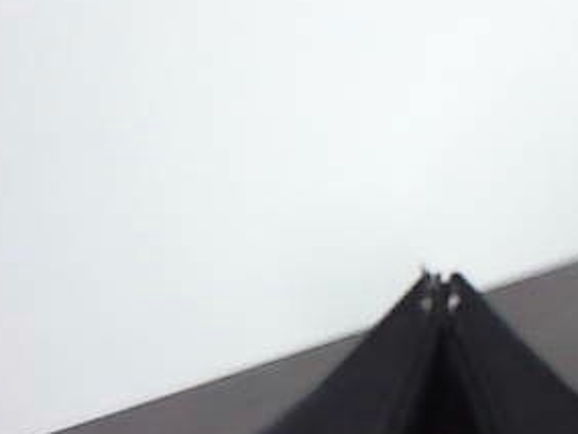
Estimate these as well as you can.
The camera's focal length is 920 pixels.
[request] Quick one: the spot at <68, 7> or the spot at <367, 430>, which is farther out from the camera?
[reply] The spot at <68, 7>
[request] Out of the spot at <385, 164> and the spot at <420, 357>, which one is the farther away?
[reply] The spot at <385, 164>
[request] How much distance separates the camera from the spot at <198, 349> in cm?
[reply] Roughly 81.9cm
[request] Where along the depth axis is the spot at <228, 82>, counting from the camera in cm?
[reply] Roughly 73.9cm
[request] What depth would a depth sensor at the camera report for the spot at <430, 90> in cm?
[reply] Roughly 74.7cm
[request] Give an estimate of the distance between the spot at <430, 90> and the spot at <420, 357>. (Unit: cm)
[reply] Roughly 66.0cm
